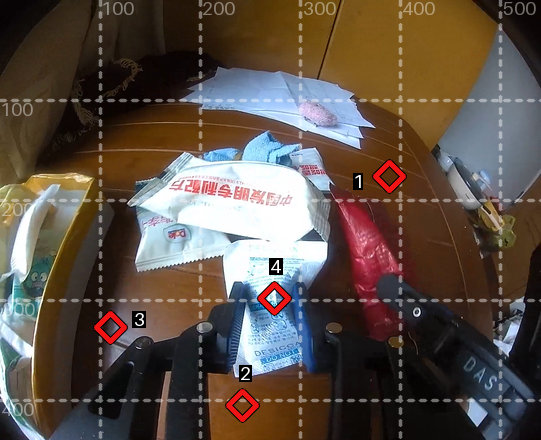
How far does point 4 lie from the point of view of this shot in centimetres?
11.2
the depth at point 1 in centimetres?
24.6
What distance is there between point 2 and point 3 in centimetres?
10.5
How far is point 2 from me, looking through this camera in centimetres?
9.8
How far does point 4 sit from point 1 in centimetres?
24.2
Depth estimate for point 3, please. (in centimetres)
10.5
